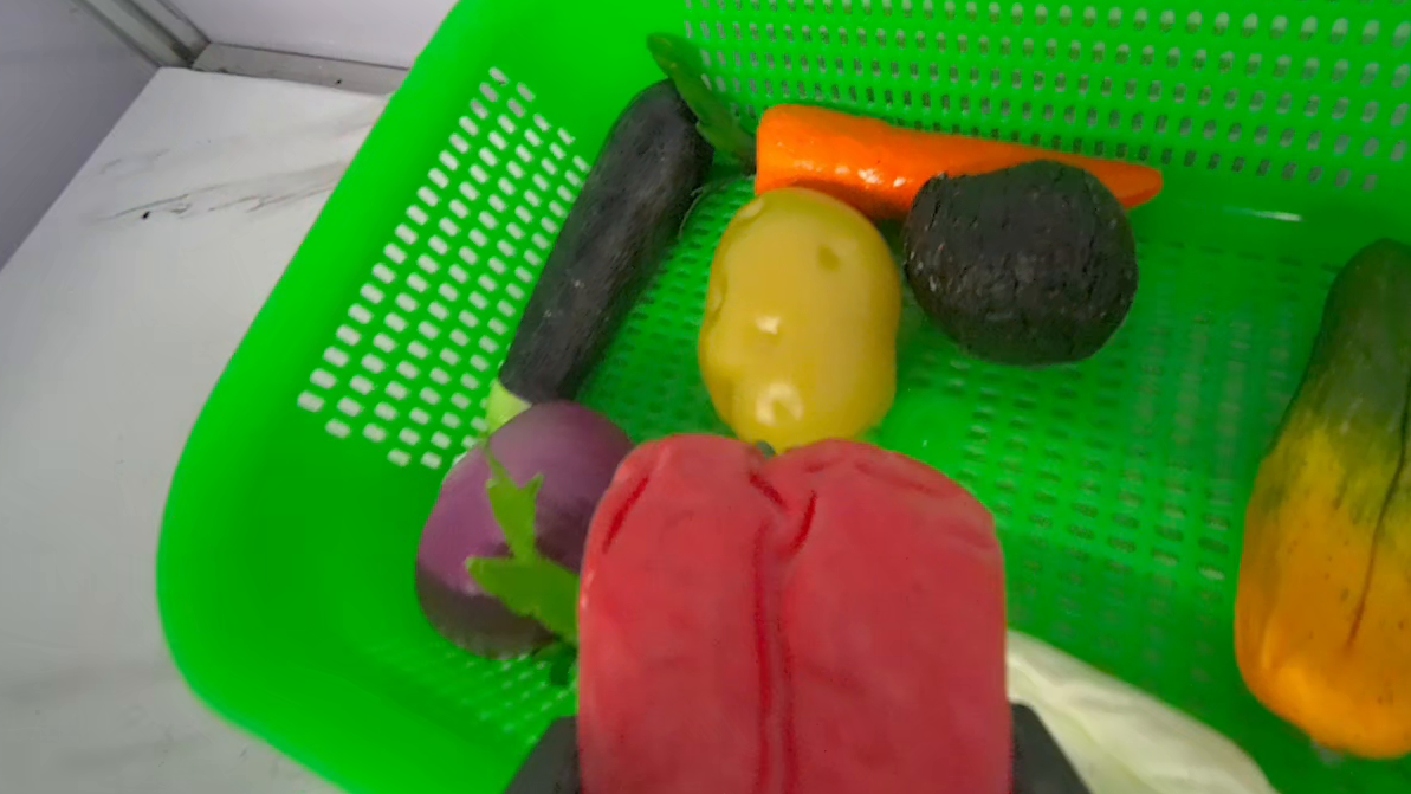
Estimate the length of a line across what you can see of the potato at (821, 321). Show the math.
Real span ≈ 6.1 cm
Opposite edges: (705, 310), (898, 329)
Span in the image = √((898 − 705)² + (329 − 310)²) = 194 px
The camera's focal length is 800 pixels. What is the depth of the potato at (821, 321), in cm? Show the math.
Depth = focal length × real span / span in the image = 800 × 6.1 / 194 = 25.2 cm
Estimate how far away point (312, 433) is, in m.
0.247
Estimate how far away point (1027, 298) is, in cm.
22.6
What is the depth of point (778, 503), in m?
0.090
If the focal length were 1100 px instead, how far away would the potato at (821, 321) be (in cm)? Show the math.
Depth = focal length × real span / span in the image = 1100 × 6.1 / 194 = 34.6 cm
